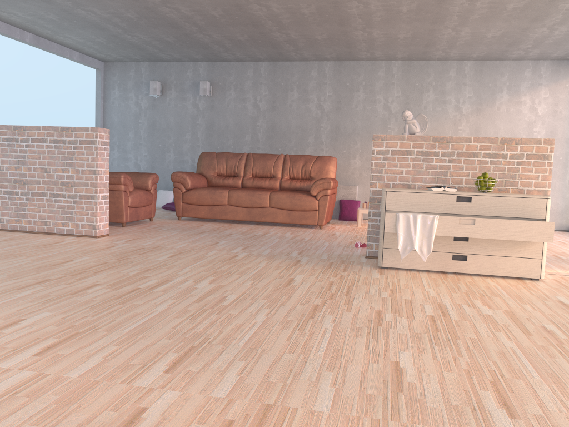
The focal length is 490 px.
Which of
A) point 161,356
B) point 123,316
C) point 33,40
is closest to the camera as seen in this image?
point 161,356

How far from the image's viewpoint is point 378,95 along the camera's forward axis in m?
7.66

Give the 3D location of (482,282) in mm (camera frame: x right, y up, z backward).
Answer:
(1377, -481, -3425)

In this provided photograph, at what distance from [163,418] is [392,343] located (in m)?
1.07

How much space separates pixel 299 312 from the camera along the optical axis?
2.51 m

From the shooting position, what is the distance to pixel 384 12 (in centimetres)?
534

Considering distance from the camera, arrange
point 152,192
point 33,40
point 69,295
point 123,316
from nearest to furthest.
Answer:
point 123,316 → point 69,295 → point 152,192 → point 33,40

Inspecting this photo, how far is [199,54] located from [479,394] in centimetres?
706

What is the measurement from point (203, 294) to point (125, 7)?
4102 mm

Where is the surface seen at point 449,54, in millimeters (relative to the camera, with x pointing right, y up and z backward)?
(2346, 2267, -7017)

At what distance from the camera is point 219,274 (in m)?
3.33

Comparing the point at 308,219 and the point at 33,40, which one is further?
the point at 33,40

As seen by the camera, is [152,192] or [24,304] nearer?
[24,304]

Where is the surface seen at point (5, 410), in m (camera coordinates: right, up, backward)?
(-0.80, -0.56, -1.41)

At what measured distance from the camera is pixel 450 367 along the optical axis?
1871mm

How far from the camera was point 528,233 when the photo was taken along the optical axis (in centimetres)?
334

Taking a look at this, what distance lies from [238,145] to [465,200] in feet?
16.8

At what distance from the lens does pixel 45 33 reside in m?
6.76

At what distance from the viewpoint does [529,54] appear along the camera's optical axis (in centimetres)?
687

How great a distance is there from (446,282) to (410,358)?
1.56 m

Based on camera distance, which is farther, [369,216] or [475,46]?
[475,46]

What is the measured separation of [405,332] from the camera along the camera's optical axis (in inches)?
89.0

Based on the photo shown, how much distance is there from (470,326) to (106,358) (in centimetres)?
167
